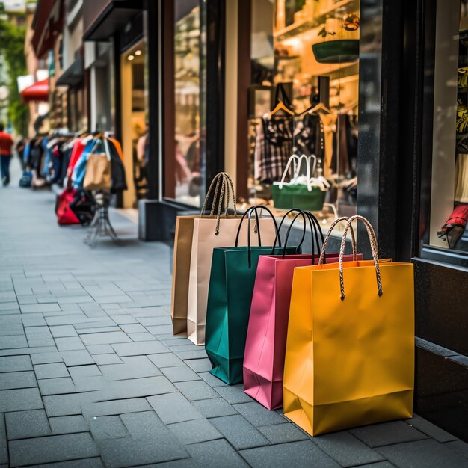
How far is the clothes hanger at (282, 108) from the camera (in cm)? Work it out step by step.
Edges: (270, 112), (294, 112)
Physical span: about 25.9 cm
Apparent span = 294 - 270 = 24 px
Focal length: about 720 px
Distance from the camera = focal length * physical span / apparent span = 720 * 25.9 / 24 = 777.0 cm
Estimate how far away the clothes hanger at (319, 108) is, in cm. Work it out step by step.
Edges: (305, 110), (330, 111)
Physical span: about 24.7 cm
Apparent span = sqrt((330 - 305)^2 + (111 - 110)^2) = 25 px
Distance from the camera = focal length * physical span / apparent span = 720 * 24.7 / 25 = 711.4 cm
